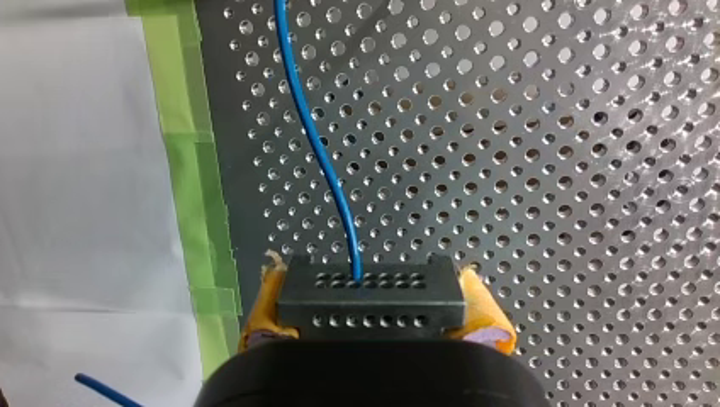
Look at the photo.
Operator: distance from the surface at 525,289 to the surface at 46,219?
A) 9 inches B) 16 inches C) 28 inches
Robot: B
Operator: distance from the surface at 630,228 to the surface at 566,72?
A) 13 inches B) 8 inches C) 4 inches D) 22 inches
Robot: C
Operator: distance from the surface at 202,160 to the surface at 7,284?
A) 19 inches B) 6 inches C) 11 inches D) 35 inches
Robot: C
Operator: Work out which of the surface at 525,289 and the surface at 46,219 is closer to the camera.
A) the surface at 46,219 B) the surface at 525,289
Robot: B
Operator: What depth does the camera see the surface at 7,284 at?
A) 19 inches B) 13 inches
Robot: A
Operator: Compared with the surface at 202,160, is the surface at 566,72 farther from the camera?
A) Yes B) No
Robot: B
Operator: Where along the depth axis is the surface at 630,228, counting from the camera?
A) 25 inches B) 13 inches
Robot: B
